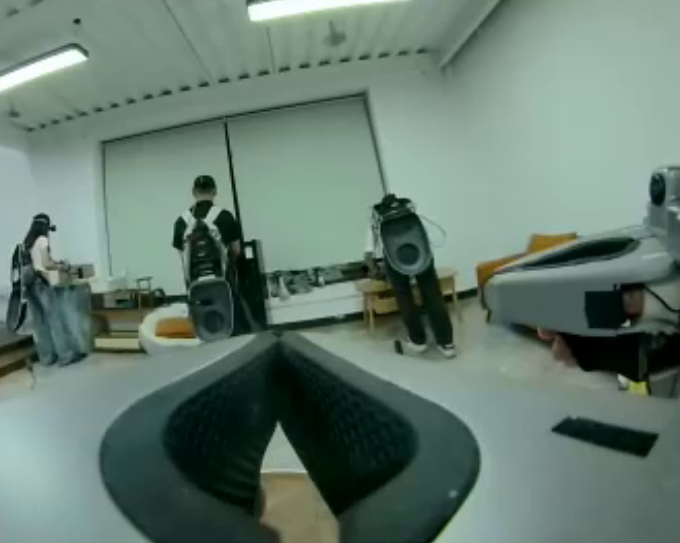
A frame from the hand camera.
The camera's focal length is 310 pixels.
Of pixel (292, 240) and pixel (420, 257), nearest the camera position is pixel (420, 257).
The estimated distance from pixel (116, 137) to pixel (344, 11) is 3.29 m.
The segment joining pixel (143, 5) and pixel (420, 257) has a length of 2.97 m.
